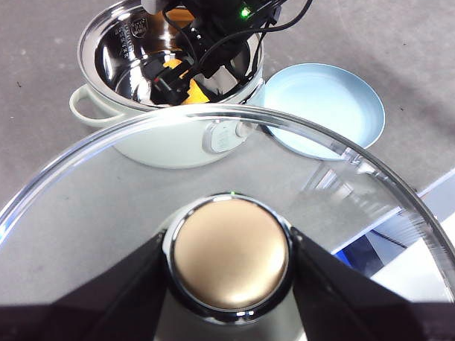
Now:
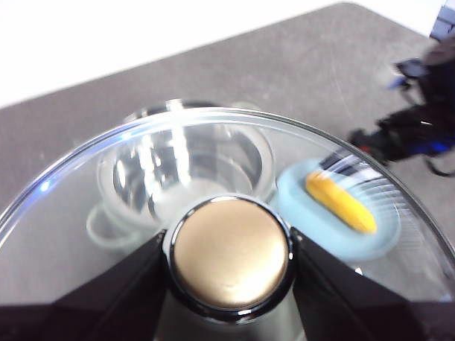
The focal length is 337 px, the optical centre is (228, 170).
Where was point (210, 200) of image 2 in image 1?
moved
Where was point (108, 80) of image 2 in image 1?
out of view
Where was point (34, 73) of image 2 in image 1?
out of view
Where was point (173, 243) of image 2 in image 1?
moved
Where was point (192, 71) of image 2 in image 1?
out of view
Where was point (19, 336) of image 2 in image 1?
on the gripper
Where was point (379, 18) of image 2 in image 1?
out of view
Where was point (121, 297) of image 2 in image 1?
on the gripper
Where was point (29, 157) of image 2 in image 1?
[10, 53]
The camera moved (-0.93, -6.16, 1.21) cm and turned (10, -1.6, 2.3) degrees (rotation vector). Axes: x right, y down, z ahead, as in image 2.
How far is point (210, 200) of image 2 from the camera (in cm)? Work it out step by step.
In image 1: it moved, so can't triangulate
Depth ≈ 10.9 cm
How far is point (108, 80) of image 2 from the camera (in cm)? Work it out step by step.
In image 1: out of view, so can't triangulate
Depth ≈ 80.7 cm
